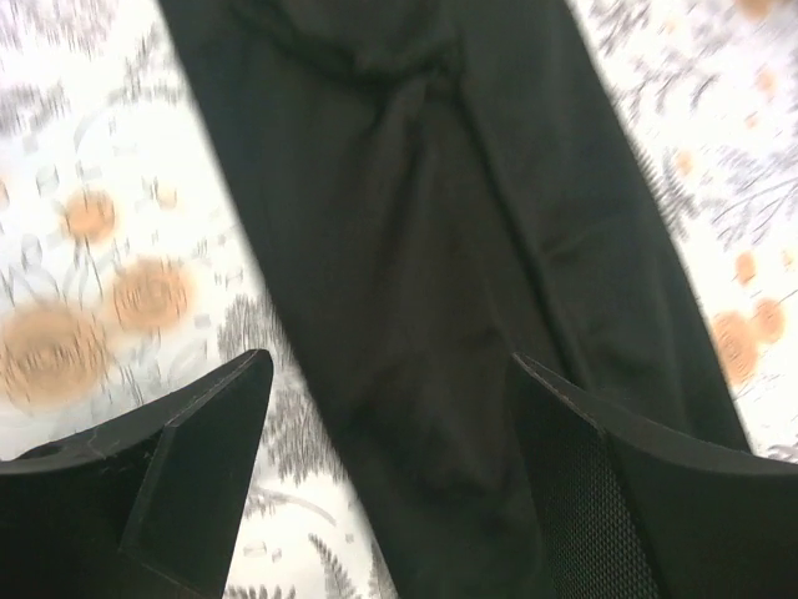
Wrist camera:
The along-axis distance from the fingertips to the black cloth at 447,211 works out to 4.1 inches.
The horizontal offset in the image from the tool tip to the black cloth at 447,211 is 1.1 inches to the right.
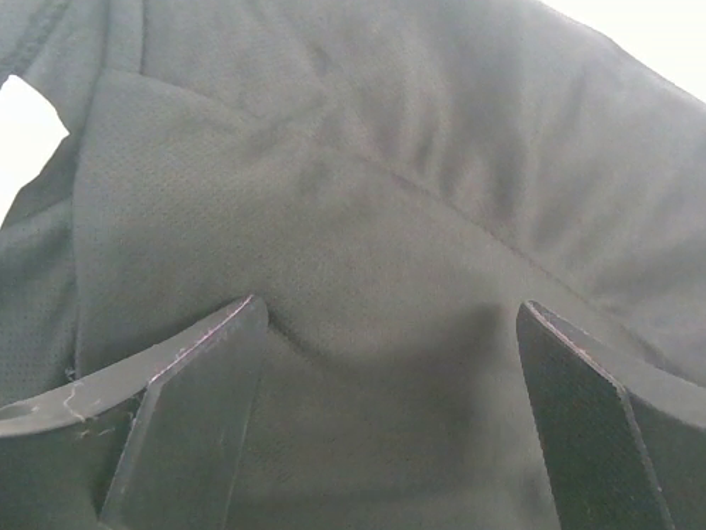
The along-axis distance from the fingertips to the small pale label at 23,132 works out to 1.1 inches.
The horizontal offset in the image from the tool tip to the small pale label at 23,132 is 3.6 inches to the left.
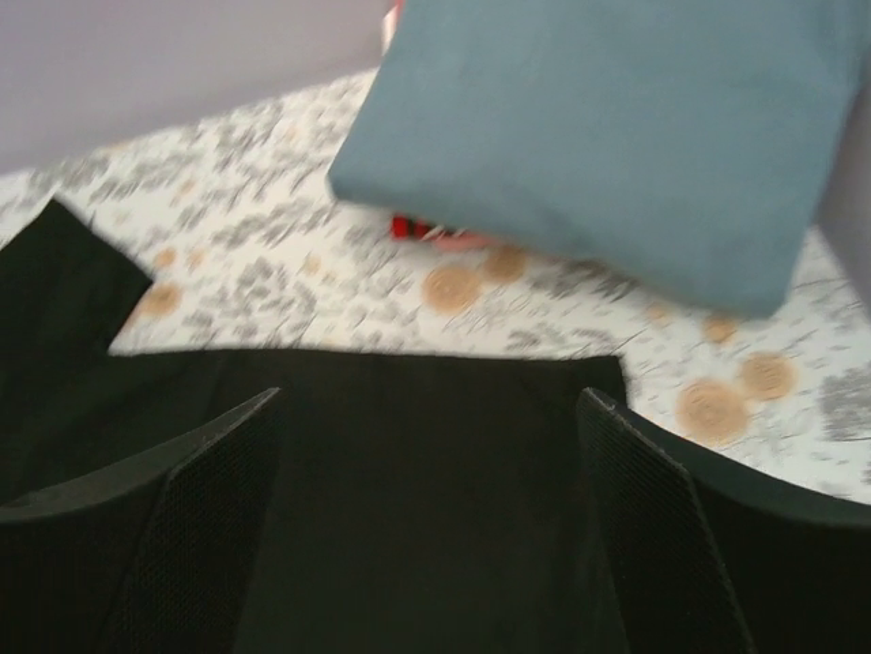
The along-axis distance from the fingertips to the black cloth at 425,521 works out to 1.4 inches.
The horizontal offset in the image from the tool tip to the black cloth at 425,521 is 0.2 inches to the left.
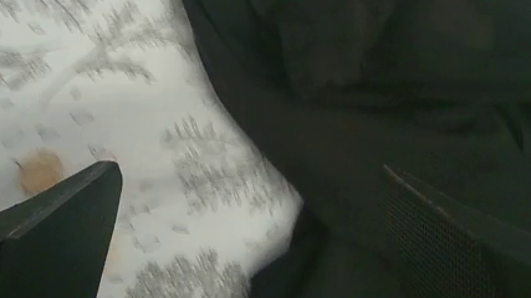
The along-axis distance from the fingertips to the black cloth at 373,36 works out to 3.6 inches.
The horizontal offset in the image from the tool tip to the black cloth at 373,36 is 2.3 inches to the right.
